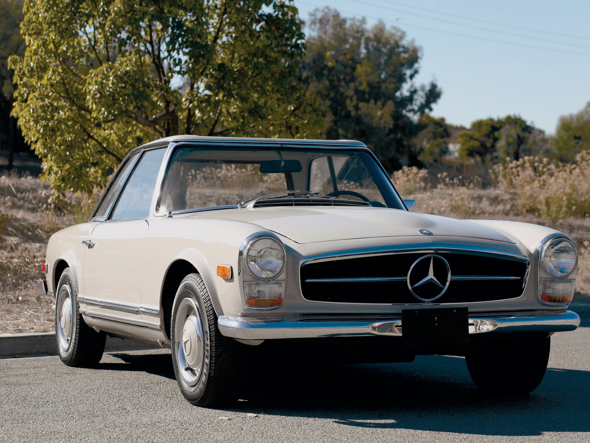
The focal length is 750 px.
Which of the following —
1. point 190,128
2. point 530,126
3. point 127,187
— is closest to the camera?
point 127,187

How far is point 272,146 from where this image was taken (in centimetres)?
558

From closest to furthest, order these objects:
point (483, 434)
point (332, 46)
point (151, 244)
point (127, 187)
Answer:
point (483, 434) → point (151, 244) → point (127, 187) → point (332, 46)

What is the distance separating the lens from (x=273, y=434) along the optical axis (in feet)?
12.4

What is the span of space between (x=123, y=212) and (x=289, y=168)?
133 cm

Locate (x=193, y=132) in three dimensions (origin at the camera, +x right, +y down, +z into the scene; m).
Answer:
(-1.50, -1.32, 11.18)

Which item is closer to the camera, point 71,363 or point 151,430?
point 151,430

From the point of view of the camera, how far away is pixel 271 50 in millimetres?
10961

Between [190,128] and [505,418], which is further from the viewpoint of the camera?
[190,128]

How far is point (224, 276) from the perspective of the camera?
3986 mm

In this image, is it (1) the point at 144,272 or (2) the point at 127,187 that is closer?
(1) the point at 144,272

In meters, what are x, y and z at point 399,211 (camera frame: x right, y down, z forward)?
(0.65, -0.06, 4.75)

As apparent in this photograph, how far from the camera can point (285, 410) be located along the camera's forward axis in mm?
4344

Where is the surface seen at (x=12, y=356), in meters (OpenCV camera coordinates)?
(-2.54, 1.21, 6.77)

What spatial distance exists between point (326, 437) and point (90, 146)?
26.3 ft

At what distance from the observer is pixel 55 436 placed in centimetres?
385

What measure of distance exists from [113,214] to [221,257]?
2.23 m

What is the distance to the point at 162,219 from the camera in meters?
4.96

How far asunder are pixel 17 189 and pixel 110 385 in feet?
45.3

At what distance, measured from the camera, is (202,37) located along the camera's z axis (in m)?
10.2

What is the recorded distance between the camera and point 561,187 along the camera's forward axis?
691 inches

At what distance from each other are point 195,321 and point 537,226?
85.4 inches

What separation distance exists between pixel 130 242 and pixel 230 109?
5.84 metres
